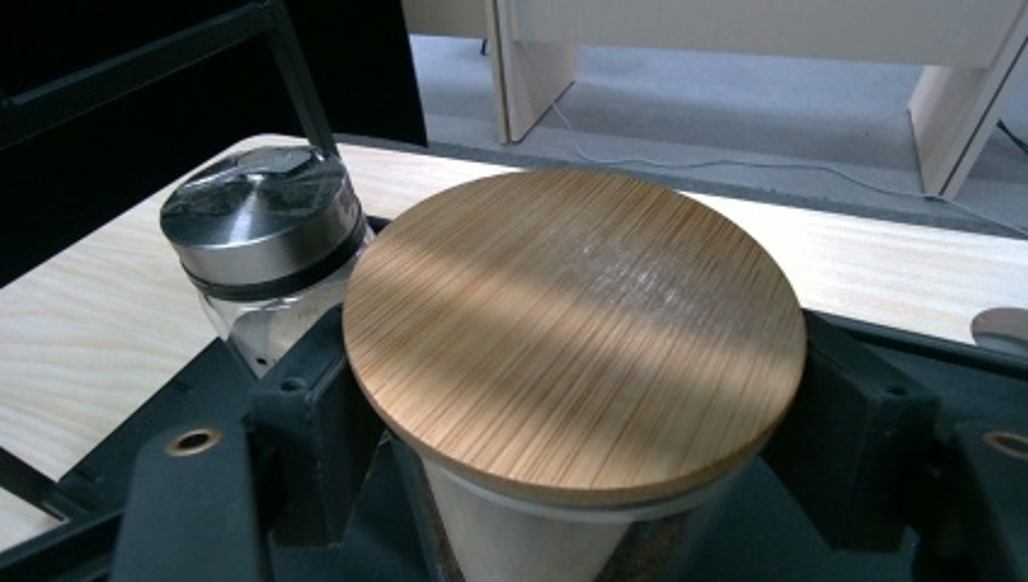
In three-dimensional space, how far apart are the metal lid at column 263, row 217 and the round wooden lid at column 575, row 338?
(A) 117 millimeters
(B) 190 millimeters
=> (A) 117 millimeters
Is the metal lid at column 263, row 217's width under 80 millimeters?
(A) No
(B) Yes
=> (B) Yes
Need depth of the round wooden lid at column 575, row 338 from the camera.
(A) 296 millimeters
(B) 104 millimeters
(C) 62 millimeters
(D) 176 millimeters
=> (C) 62 millimeters
